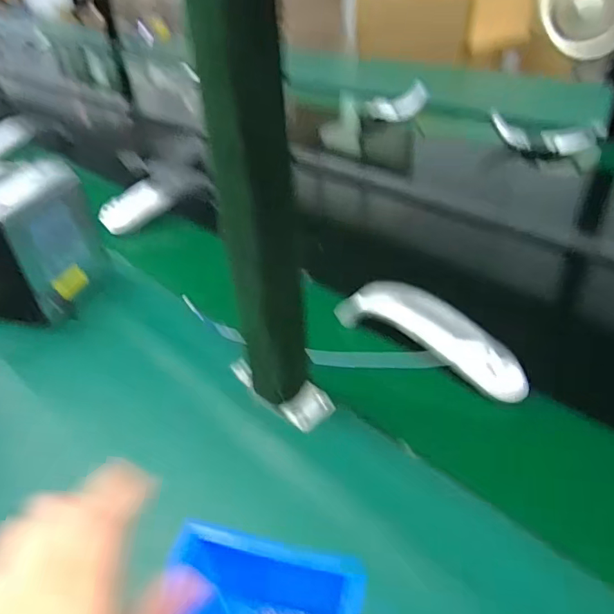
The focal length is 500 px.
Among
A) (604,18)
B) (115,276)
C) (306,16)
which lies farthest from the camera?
(306,16)

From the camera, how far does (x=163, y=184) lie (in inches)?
31.57

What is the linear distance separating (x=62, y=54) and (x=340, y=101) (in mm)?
1832

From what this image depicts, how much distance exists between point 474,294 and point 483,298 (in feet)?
0.07

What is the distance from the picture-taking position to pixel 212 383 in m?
0.50

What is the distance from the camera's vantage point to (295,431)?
44.2 cm

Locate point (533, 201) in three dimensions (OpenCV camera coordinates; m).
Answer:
(0.477, -0.223, 1.053)

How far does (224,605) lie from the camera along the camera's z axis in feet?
1.02

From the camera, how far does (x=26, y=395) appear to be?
50.1cm

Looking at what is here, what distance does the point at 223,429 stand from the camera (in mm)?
466

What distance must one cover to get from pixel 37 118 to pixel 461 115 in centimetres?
95.4

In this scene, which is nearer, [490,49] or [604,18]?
[604,18]

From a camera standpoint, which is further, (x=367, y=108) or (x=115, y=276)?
(x=367, y=108)

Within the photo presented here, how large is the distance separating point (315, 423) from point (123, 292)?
325mm

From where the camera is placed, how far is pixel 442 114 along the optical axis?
3.525 ft

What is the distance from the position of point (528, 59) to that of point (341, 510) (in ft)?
5.15

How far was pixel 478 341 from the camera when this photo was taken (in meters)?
0.47

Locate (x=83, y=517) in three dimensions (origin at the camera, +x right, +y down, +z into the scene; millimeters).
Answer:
(-91, 86, 203)

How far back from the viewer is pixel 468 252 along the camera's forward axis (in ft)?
3.92

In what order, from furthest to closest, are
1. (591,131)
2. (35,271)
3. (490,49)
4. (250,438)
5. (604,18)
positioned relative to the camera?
(490,49) > (604,18) > (591,131) > (35,271) > (250,438)

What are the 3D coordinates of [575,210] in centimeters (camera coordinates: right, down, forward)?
(54.1, -19.5, 100.4)

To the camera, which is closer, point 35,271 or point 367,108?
point 35,271

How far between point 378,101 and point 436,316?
0.76 m
